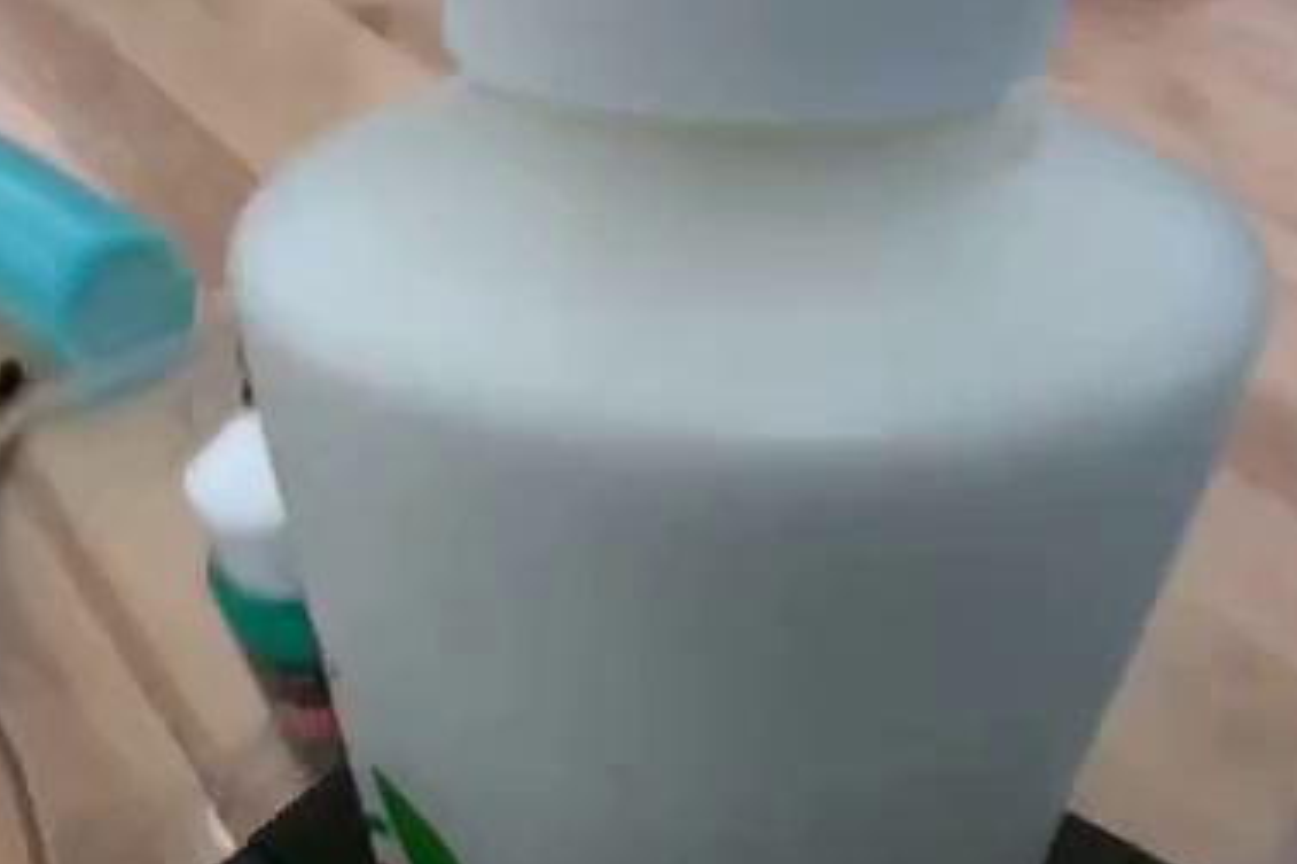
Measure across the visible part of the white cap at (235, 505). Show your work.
Real size: about 2.7 cm
Edges: (217, 435), (259, 595)
Apparent size = sqrt((259 - 217)^2 + (595 - 435)^2) = 165 px
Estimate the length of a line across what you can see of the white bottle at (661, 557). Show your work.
Real size: about 3.9 cm
Edges: (304, 557), (1167, 557)
Apparent size = 1167 - 304 = 863 px
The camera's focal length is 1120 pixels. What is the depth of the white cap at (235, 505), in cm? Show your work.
Distance from the camera = focal length * real size / apparent size = 1120 * 2.7 / 165 = 18.3 cm
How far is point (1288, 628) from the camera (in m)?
0.28
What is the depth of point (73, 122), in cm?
44.4
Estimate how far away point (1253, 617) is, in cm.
27.9
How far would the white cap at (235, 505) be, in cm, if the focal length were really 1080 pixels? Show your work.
Distance from the camera = focal length * real size / apparent size = 1080 * 2.7 / 165 = 17.7 cm
